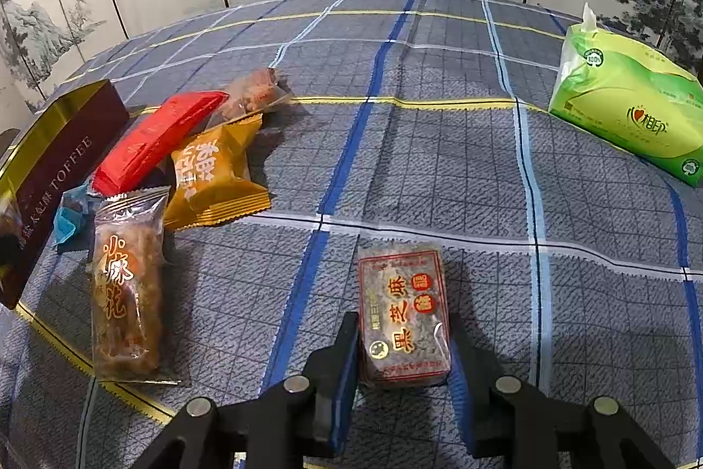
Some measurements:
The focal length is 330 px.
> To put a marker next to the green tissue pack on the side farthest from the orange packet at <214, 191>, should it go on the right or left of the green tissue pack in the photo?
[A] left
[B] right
B
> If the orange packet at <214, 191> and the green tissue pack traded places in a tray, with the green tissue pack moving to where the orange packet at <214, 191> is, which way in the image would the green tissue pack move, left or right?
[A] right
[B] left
B
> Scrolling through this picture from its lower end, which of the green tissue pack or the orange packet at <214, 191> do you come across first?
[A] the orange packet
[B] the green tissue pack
A
